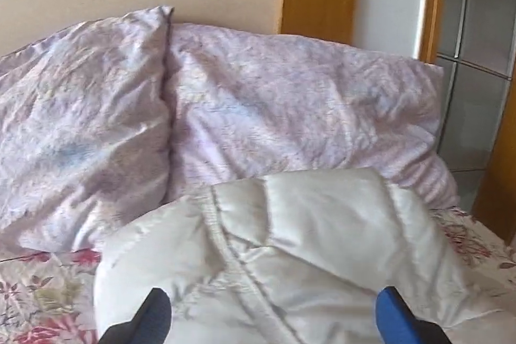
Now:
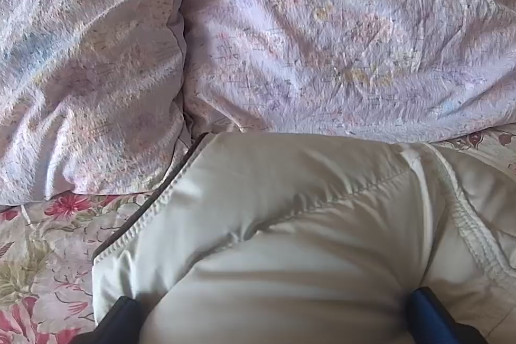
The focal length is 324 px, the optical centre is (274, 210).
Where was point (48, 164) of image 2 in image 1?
[79, 230]
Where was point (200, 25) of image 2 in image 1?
[178, 153]
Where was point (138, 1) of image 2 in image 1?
[144, 136]
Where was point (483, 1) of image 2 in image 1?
[366, 136]
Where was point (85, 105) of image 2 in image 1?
[110, 199]
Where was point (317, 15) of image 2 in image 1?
[249, 156]
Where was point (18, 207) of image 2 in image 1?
[49, 253]
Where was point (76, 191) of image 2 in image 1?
[94, 249]
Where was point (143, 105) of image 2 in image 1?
[143, 204]
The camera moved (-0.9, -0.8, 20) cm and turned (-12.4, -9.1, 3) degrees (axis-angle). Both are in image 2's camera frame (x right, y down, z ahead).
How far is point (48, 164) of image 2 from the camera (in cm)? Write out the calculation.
Match in image 1: (79, 230)
Lens distortion: too large to triangulate
Depth by eye ≈ 23.5 cm
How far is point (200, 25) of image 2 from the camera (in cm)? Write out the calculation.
Match in image 1: (178, 153)
Lens distortion: too large to triangulate
Depth by eye ≈ 26.3 cm
